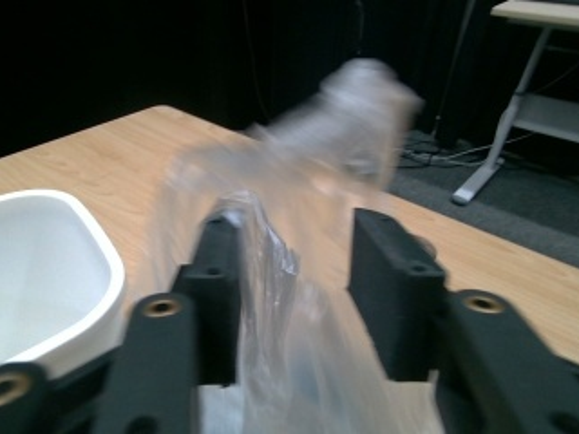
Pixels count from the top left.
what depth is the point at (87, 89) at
around 4 ft

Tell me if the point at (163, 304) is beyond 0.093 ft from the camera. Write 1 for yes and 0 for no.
1

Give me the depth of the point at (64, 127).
around 4 ft

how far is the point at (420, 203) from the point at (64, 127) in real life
around 5 ft

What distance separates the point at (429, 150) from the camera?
around 7 ft

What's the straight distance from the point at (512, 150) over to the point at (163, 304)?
around 8 ft

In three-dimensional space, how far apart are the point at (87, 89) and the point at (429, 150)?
around 5 ft

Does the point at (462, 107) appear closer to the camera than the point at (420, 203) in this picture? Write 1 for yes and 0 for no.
0

